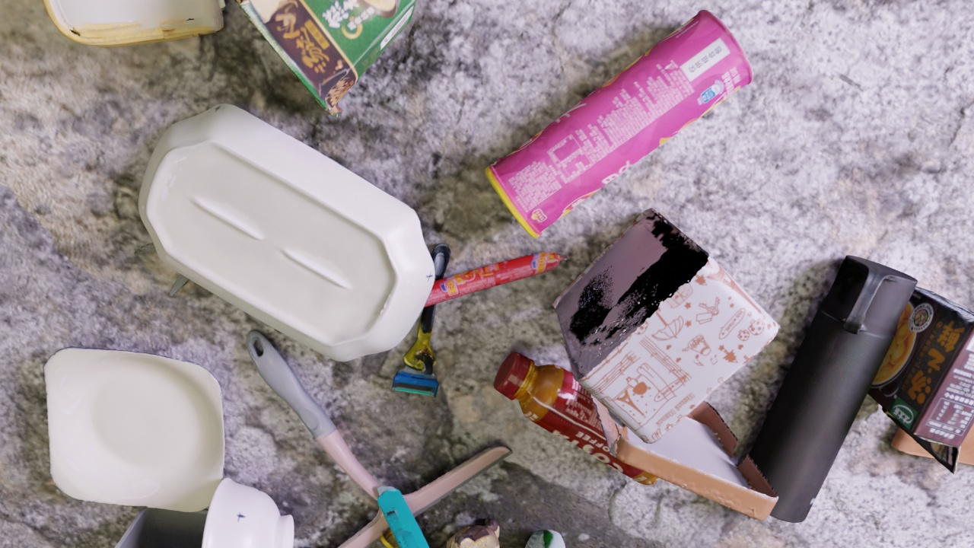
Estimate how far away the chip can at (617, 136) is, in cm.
56.1
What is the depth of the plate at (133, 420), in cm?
65.9
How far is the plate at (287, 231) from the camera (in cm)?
58.2
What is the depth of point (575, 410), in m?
0.617
